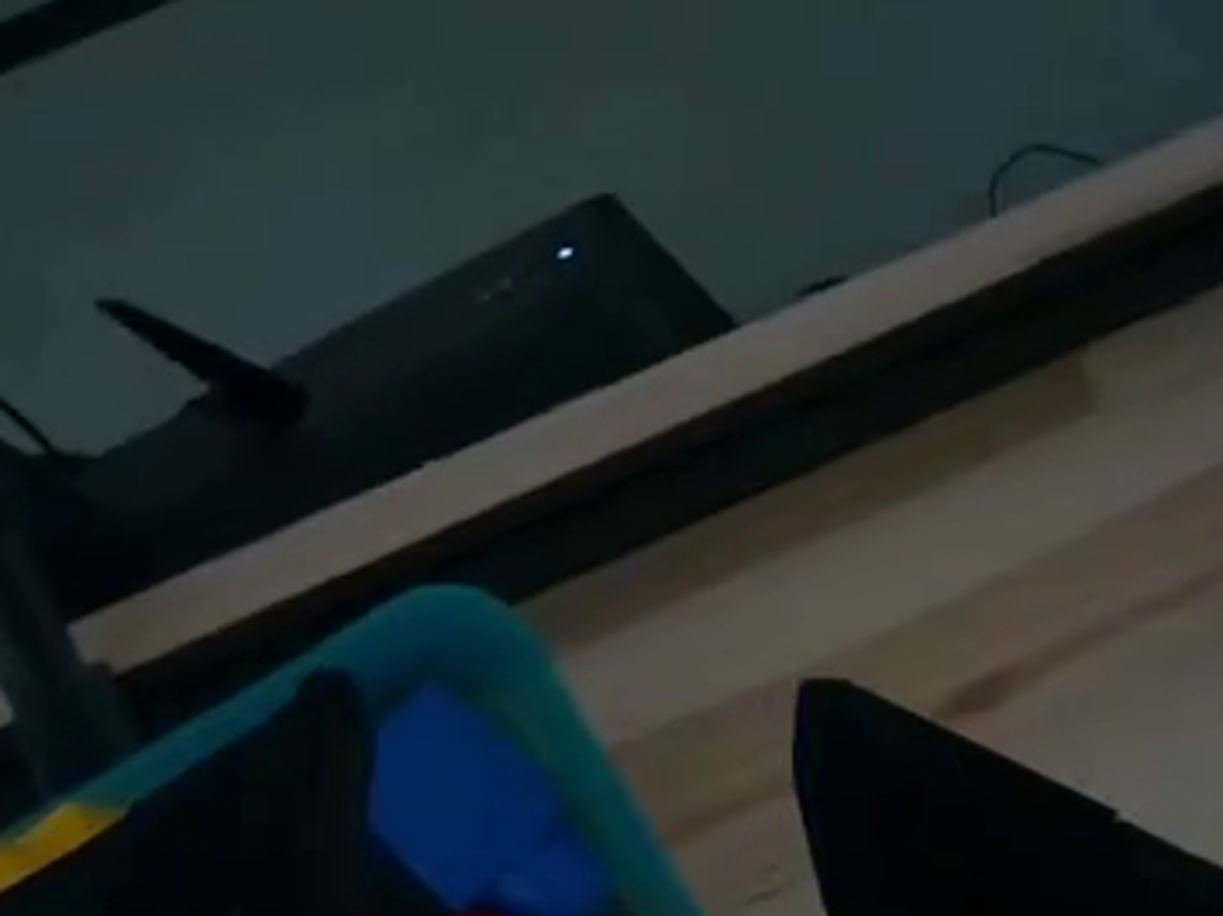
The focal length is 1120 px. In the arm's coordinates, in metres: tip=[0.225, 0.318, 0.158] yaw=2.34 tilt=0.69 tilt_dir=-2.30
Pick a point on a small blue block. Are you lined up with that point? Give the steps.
Small blue block: at (463, 804)
Where the gripper would land if it went straight down: (586, 838)
Offset right in the picture ≈ -0.025 m
Offset up in the picture ≈ 0.007 m
Picture right, in the arm's axes = (cos(yaw), sin(yaw)) = (cos(2.34), sin(2.34)) = (-0.696, 0.718)
Picture up, in the arm's axes = (-sin(yaw), cos(yaw)) = (-0.718, -0.696)
Move = offset right * picture right + offset up * picture up = -0.025 * (-0.696, 0.718) + 0.007 * (-0.718, -0.696) = (0.012, -0.023) m
Goal = tip + move = (0.225, 0.318) + (0.012, -0.023) = (0.237, 0.295) m
Distance to move = sqrt(0.012^2 + (-0.023)^2) = 0.026 m
Lined up (within 0.02 m)? 0.026 >= 0.02, so no
